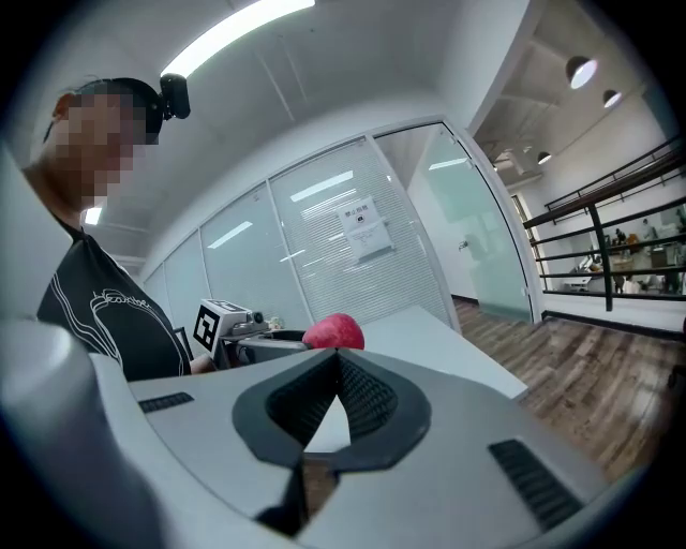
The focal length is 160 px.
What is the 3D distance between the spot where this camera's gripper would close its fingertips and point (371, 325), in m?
1.11

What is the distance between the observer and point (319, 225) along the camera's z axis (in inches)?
54.79

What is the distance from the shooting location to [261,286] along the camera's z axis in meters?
1.46

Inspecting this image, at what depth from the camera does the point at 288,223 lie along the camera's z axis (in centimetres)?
144.0

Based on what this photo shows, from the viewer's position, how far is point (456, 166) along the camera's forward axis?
1.43 meters

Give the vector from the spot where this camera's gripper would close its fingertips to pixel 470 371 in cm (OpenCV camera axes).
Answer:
(34.9, 21.5, 22.2)

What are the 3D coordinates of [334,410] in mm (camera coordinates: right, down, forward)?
(-23, 420, 404)

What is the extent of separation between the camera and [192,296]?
164.0 centimetres

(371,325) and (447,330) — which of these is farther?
(371,325)

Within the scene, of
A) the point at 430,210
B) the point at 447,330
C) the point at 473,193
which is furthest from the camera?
the point at 430,210

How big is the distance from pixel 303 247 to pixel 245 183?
3.659 feet

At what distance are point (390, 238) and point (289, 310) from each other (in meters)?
1.08

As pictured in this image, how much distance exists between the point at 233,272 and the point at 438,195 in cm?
274.2

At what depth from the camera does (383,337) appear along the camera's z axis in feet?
2.76

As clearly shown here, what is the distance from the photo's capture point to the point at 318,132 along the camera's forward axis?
57.63 inches

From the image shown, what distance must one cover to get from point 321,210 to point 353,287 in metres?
0.74

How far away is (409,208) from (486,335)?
64.55 inches

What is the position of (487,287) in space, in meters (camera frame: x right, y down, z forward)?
(1.910, 0.215, 1.725)

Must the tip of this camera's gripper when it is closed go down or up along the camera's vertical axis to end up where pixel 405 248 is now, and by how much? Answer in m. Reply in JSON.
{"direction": "up", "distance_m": 0.245}

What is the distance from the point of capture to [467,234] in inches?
69.84

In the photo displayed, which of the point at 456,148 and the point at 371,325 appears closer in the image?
the point at 371,325

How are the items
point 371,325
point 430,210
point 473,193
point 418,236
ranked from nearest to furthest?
point 371,325, point 418,236, point 473,193, point 430,210

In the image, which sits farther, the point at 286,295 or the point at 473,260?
the point at 473,260

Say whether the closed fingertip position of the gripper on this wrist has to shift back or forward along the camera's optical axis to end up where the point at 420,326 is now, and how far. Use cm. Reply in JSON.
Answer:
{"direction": "forward", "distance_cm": 66.7}

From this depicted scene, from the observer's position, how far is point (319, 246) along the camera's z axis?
1.39m

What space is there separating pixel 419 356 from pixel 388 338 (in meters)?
0.29

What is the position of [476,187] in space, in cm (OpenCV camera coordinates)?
(141.4, -89.4, 131.3)
